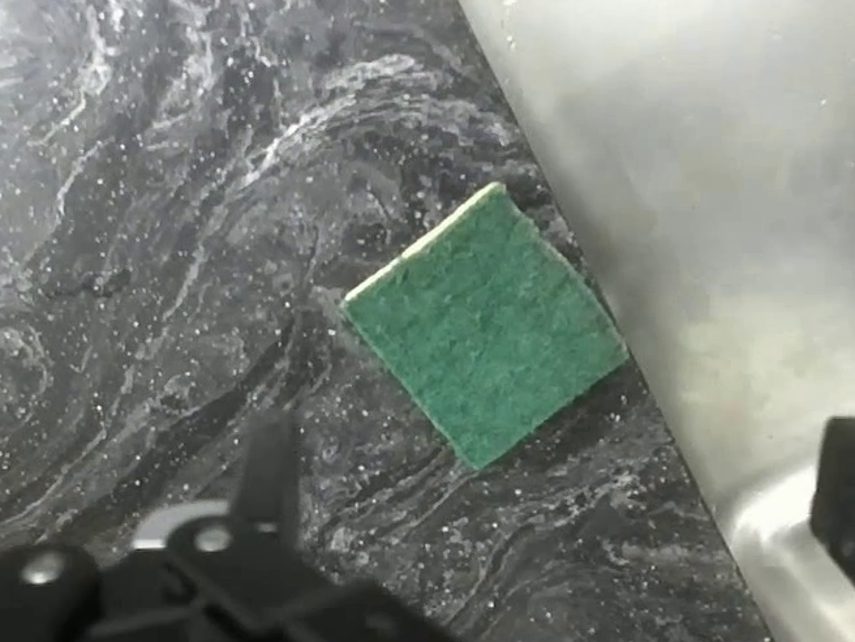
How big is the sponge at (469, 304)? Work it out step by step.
Actual size ≈ 8.1 cm
Endpoints: (418, 238), (553, 412)
Apparent size = √((553 − 418)² + (412 − 238)²) = 220 px
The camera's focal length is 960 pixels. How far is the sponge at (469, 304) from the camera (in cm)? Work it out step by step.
Depth = focal length × actual size ÷ apparent size = 960 × 8.1 ÷ 220 = 35.3 cm
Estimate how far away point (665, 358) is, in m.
0.500
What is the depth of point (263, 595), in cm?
10.3
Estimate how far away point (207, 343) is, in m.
0.361
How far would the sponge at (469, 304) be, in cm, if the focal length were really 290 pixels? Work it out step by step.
Depth = focal length × actual size ÷ apparent size = 290 × 8.1 ÷ 220 = 10.7 cm
